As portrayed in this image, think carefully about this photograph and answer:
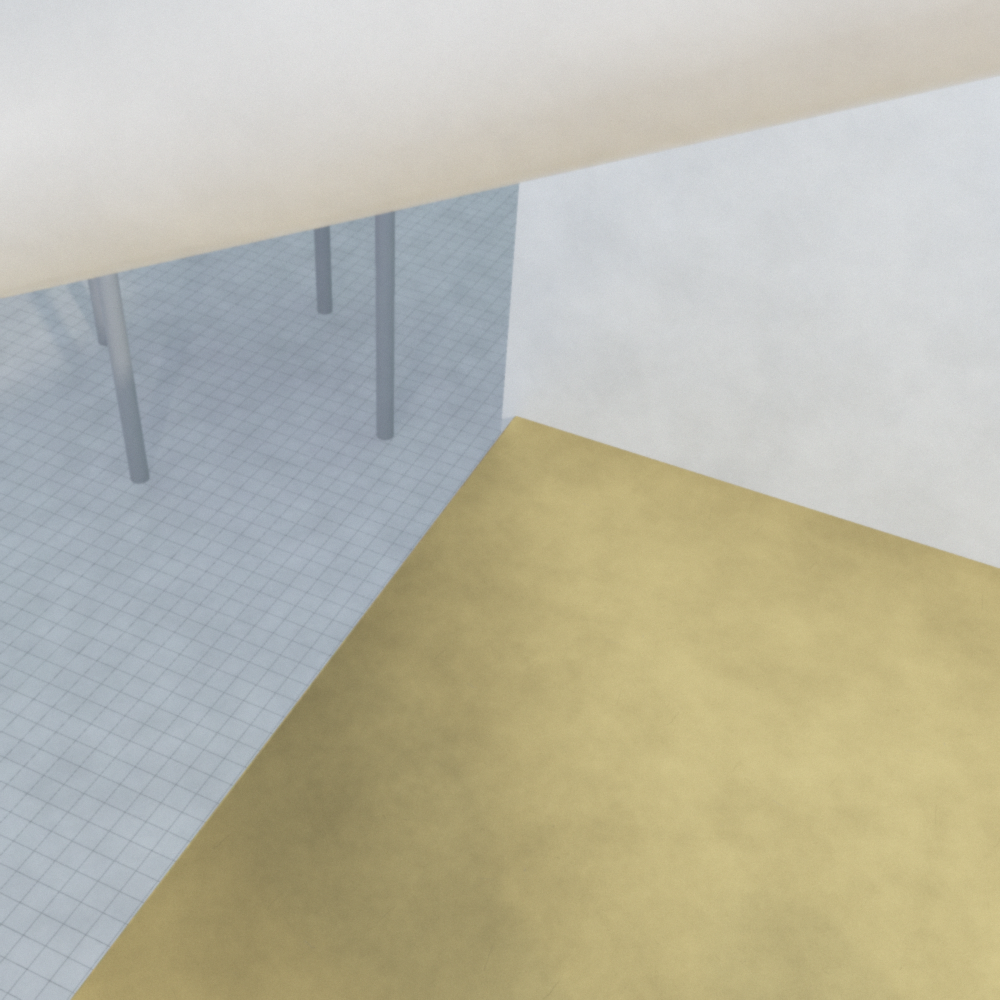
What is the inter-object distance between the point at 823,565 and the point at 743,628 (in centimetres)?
9.1

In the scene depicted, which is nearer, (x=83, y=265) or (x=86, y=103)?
(x=86, y=103)

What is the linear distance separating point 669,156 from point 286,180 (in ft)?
2.096

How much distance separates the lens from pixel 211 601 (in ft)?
5.592

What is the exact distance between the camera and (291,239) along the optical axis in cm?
245.5

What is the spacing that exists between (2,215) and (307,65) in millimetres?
83

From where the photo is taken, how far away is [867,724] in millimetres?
771

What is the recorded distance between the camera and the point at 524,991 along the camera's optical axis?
62.7 centimetres

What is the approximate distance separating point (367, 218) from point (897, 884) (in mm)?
2062

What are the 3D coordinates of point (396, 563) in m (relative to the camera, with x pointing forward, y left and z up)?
(1.782, 0.146, -0.089)

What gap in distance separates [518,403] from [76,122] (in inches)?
30.29

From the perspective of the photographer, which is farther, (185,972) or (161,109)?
(185,972)

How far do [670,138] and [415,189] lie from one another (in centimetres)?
4.4

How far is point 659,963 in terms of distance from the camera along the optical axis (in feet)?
2.110

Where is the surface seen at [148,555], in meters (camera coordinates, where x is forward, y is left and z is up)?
(1.765, 0.490, -0.077)

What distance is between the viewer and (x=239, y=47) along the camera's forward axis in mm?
195

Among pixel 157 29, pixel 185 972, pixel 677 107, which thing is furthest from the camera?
pixel 185 972

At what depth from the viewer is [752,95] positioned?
17.4cm

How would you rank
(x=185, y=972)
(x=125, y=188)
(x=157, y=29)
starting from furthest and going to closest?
(x=185, y=972)
(x=125, y=188)
(x=157, y=29)

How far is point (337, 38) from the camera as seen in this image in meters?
0.186

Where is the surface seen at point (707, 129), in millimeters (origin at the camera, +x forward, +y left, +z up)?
(185, -30, 54)

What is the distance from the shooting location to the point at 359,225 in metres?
2.513

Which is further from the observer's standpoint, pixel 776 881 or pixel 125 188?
pixel 776 881
